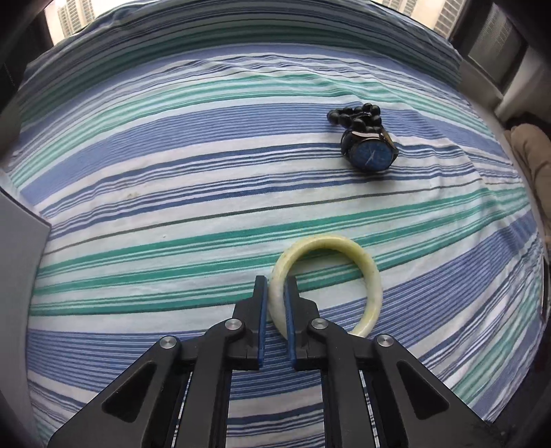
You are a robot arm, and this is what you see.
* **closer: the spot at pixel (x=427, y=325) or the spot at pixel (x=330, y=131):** spot at pixel (x=427, y=325)
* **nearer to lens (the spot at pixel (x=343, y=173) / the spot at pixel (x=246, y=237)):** spot at pixel (x=246, y=237)
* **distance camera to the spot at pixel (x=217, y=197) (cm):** 15.3
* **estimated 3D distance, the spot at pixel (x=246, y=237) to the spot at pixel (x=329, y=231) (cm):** 5.9
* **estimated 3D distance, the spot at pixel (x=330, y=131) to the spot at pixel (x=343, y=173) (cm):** 5.0
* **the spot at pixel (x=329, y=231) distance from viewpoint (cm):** 15.0
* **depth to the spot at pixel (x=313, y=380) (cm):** 11.1
